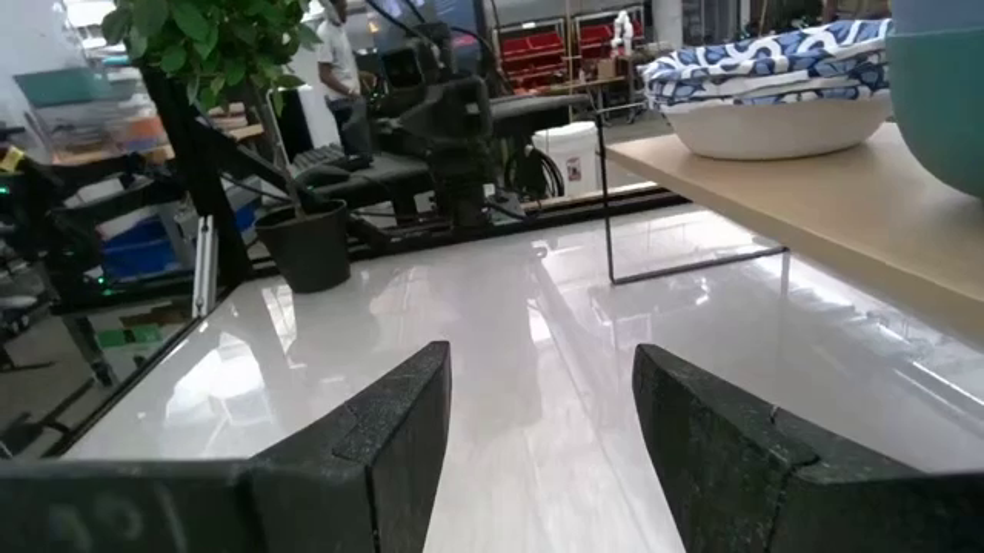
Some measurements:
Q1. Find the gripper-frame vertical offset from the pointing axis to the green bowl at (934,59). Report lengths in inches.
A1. 2.7 in up

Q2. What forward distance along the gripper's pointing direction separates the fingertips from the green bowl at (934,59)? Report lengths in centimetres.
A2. 10.8 cm

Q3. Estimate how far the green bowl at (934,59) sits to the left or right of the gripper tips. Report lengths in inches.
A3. 6.1 in right

